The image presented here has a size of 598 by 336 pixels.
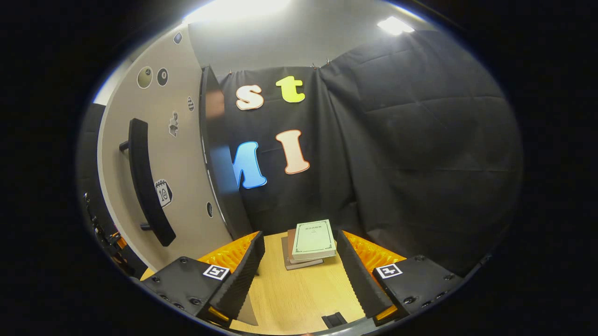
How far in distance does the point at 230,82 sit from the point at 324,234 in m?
1.139

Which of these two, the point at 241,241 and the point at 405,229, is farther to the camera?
the point at 405,229

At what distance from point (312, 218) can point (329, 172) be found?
331mm

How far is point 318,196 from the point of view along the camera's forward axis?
0.862 metres

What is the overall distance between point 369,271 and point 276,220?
2.601 ft

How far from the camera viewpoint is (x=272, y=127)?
31.82 inches

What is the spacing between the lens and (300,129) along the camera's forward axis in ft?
2.762

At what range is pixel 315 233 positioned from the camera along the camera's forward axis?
57.6cm

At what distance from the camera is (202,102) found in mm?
308

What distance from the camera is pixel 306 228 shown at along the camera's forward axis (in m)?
0.617

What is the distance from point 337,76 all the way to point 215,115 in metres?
0.790

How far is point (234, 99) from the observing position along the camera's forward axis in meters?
0.750

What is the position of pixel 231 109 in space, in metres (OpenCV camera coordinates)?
(-0.407, -0.418, 0.745)

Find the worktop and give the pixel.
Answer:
(299, 294)

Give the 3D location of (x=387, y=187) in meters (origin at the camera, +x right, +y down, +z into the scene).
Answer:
(0.455, 0.094, 0.677)

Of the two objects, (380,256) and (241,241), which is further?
(241,241)

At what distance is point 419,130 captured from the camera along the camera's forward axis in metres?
0.473

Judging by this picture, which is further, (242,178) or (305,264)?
(242,178)
